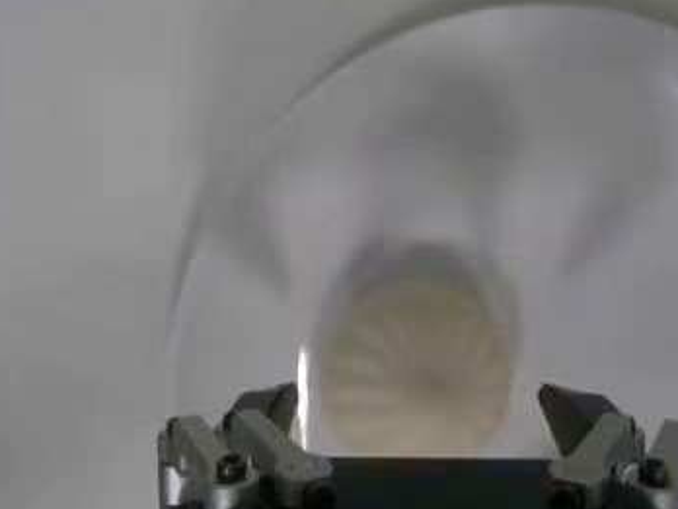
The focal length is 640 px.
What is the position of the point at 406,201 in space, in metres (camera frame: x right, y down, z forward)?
(0.029, -0.023, 0.274)

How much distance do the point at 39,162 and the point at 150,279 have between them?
0.068m

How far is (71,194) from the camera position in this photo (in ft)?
0.923

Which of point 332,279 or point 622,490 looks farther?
point 332,279

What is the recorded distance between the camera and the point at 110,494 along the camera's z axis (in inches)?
11.33

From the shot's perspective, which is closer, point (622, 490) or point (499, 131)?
point (622, 490)

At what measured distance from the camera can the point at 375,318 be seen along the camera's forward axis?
10.84 inches

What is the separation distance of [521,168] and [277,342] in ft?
0.423

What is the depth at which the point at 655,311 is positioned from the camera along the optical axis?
277 millimetres

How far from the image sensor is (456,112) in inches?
10.51

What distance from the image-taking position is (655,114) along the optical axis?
26.7cm

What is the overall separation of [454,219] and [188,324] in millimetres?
120

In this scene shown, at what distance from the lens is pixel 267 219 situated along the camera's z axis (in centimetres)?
26.7

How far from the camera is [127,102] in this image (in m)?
0.279

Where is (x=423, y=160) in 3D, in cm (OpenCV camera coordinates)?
(3.7, -4.0, 27.2)

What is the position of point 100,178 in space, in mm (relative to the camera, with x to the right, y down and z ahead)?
(-101, -33, 281)

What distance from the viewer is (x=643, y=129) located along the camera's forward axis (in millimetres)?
269

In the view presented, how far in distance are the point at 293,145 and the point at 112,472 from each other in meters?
0.163

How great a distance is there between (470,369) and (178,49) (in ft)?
0.612

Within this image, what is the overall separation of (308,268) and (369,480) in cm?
12.9
